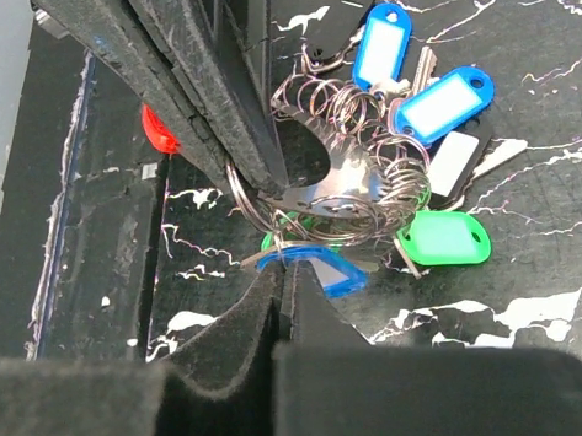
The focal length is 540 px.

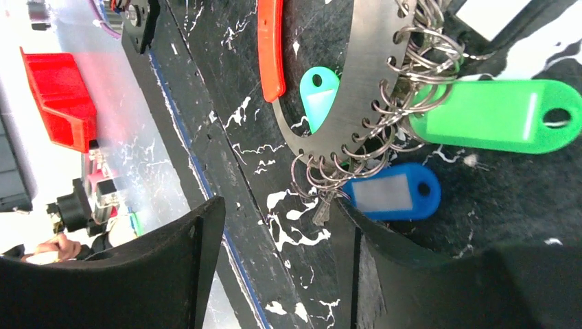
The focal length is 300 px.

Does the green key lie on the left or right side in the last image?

right

